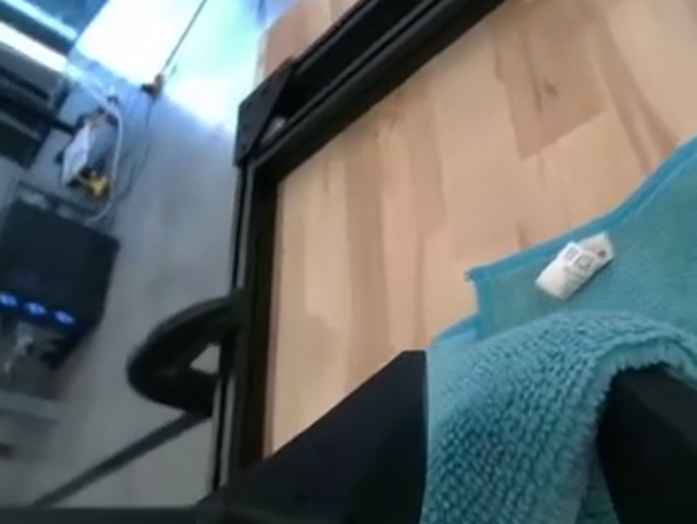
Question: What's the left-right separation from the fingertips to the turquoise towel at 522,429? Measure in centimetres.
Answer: 0.1cm to the right.

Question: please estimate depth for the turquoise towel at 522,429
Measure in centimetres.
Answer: About 9.4cm.

